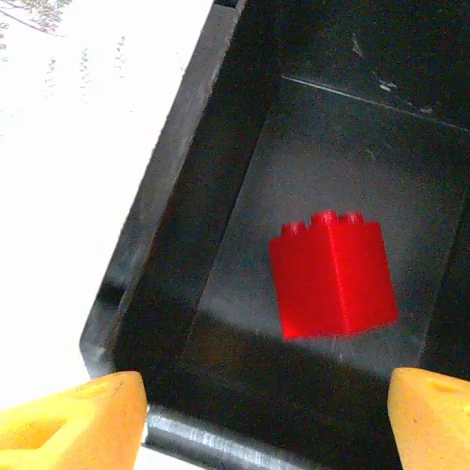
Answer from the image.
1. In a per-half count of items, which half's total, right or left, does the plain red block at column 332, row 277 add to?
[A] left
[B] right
[B]
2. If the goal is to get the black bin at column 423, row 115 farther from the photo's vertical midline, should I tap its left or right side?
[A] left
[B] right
[A]
